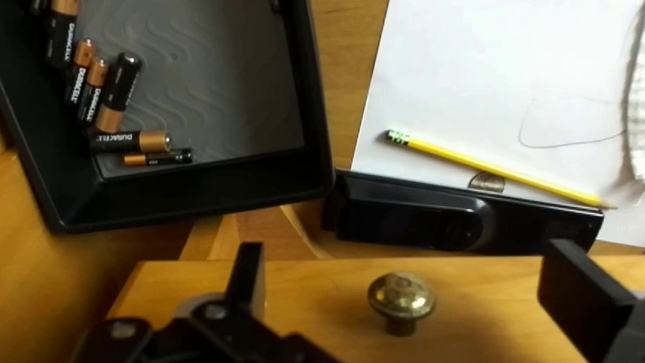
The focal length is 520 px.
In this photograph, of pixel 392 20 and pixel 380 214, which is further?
pixel 380 214

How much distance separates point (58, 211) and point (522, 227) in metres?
0.30

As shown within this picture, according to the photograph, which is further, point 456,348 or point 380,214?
point 380,214

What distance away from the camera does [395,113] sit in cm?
33.5

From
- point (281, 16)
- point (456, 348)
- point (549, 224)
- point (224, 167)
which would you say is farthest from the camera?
point (549, 224)

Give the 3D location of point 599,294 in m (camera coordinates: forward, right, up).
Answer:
(0.130, 0.069, -0.028)

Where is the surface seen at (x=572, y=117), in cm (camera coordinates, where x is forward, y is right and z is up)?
(33.4, 15.9, 4.1)

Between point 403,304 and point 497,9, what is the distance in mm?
213

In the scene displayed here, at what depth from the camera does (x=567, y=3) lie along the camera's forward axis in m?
0.30

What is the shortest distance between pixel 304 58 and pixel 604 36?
0.18m

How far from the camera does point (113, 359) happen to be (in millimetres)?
97

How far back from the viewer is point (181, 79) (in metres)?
0.31

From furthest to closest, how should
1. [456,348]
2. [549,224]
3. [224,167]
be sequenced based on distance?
[549,224], [224,167], [456,348]

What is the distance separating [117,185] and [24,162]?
6.0 centimetres

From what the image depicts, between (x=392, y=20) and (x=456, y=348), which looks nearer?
(x=456, y=348)

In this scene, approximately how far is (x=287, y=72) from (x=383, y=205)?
10.6 centimetres

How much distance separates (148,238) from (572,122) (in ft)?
0.97

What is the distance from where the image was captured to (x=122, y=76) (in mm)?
296

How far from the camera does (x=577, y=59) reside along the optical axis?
31.5 cm

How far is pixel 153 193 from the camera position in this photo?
0.32m

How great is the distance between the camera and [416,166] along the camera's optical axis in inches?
13.91

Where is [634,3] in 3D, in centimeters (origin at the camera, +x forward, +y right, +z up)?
(29.9, 17.5, 10.0)

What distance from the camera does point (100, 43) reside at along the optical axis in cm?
30.0
